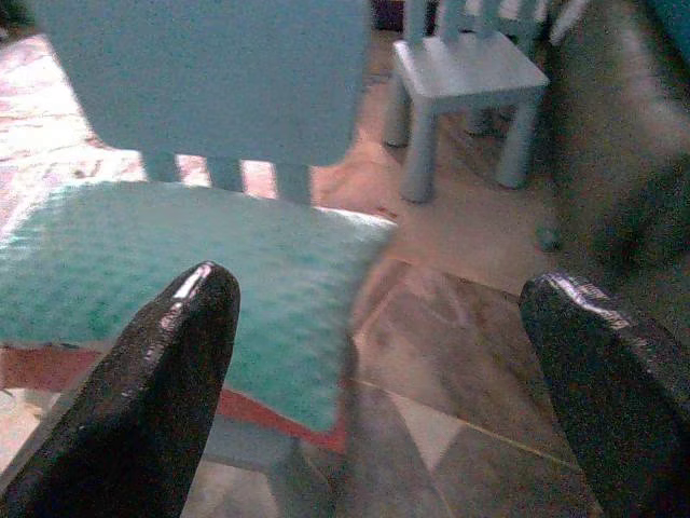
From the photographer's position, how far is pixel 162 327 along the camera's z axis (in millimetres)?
69

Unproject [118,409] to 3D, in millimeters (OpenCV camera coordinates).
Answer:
(-30, 20, 58)

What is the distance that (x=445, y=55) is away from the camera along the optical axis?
3.525 ft

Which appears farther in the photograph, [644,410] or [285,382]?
[285,382]

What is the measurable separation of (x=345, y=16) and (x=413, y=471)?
689 mm

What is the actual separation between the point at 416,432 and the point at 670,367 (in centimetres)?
79.2

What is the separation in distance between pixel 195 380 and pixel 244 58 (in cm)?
45.4

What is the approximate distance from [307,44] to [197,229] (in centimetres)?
21.6

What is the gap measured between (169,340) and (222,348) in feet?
0.077

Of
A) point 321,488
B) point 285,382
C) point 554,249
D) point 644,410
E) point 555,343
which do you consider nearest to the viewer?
point 644,410

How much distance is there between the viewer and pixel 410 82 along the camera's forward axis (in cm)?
101.4

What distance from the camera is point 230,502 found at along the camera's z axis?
2.360 feet

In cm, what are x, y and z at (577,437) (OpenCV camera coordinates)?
(4.4, 3.4, 8.3)

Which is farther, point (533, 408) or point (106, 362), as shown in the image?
point (533, 408)

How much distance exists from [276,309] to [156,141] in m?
0.303

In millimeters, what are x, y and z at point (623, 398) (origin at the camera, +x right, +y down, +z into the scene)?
(43, 22, 69)

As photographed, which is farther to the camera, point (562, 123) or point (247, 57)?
point (562, 123)

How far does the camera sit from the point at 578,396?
0.082 m

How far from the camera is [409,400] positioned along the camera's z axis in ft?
2.718

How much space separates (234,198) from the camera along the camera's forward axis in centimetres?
49.6

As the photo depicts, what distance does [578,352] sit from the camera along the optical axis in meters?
0.080

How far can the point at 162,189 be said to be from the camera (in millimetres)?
513

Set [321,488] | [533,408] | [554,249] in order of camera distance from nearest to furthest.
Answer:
[321,488]
[533,408]
[554,249]
